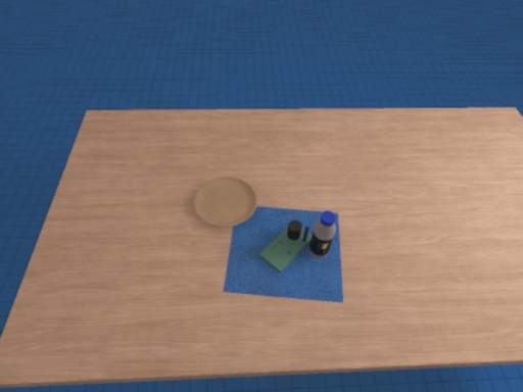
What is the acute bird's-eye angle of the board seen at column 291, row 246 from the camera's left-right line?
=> 49 deg
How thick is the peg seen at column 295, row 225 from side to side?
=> 1.2 in
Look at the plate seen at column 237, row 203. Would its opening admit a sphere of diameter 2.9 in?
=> yes
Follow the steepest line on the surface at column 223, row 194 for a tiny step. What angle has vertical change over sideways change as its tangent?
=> 0 deg
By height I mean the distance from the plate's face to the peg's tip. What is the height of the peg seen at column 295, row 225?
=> 1.5 in
